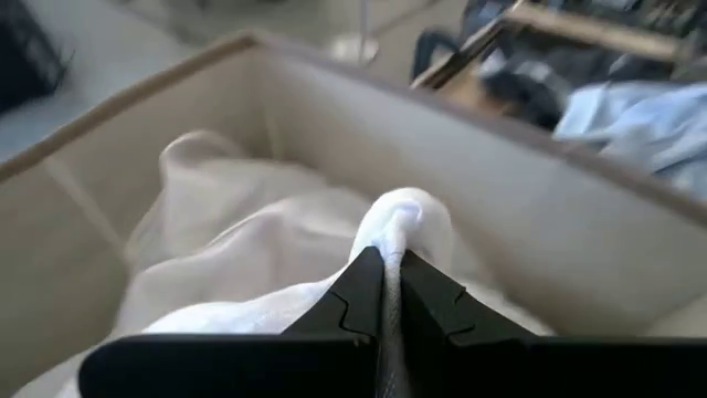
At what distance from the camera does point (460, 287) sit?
3.01 inches

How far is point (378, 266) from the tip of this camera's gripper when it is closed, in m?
0.02

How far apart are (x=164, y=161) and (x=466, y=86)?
0.49 metres

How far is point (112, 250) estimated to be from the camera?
0.21 m

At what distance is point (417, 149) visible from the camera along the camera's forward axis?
0.20 meters

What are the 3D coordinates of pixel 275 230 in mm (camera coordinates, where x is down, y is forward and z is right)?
(15, 193, -43)

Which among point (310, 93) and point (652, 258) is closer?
point (652, 258)

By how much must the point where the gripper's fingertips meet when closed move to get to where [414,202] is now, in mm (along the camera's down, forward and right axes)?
(-19, 3, 8)

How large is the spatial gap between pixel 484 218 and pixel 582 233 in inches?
1.89

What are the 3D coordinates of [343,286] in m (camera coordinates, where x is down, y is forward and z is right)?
(0.018, 0.076, -0.003)

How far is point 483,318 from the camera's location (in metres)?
0.06

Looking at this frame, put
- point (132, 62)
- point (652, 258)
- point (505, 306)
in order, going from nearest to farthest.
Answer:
point (652, 258) < point (505, 306) < point (132, 62)

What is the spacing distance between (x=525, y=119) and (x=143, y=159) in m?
0.44

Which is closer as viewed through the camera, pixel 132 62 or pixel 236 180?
pixel 236 180

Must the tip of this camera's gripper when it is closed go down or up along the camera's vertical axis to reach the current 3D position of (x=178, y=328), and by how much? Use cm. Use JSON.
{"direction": "down", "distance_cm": 3.0}

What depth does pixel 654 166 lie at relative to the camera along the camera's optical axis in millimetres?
300

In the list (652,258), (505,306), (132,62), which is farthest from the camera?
(132,62)

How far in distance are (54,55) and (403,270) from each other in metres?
3.15

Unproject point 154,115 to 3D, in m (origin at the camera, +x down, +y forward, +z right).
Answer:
(-0.050, 0.204, -0.116)

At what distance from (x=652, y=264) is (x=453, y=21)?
3.10 meters

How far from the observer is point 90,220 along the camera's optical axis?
19.4 cm

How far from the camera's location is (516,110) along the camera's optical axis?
0.49 m

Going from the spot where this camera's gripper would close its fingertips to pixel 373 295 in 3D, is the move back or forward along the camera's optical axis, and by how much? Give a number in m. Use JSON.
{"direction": "back", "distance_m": 0.038}

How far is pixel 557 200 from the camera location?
6.52 inches

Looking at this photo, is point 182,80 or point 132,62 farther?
point 132,62

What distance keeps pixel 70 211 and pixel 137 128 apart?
55mm

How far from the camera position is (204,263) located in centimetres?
18.2
